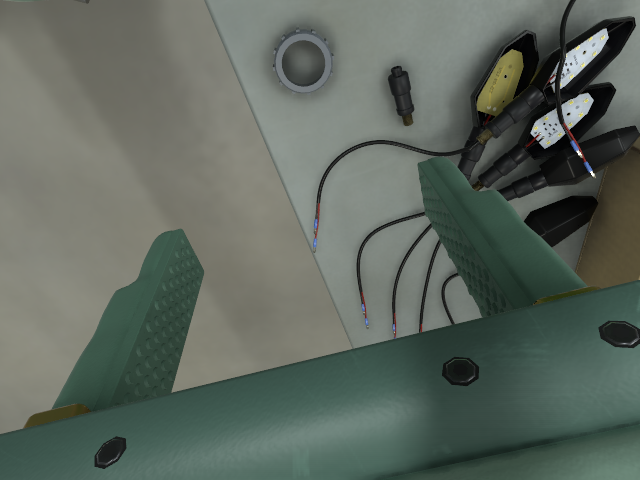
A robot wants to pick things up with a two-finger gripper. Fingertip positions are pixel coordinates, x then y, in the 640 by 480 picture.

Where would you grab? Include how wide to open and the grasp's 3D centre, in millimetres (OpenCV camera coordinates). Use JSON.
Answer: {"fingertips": [[379, 102], [421, 89]], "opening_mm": 41, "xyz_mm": [76, -136, 412]}

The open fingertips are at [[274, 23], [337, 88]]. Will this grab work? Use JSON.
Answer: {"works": true}

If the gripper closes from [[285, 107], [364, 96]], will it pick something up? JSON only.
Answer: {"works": false, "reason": "misses"}

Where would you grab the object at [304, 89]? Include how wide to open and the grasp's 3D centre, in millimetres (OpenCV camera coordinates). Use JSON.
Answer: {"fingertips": [[262, 66], [344, 54]], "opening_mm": 74, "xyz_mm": [-15, -160, 390]}

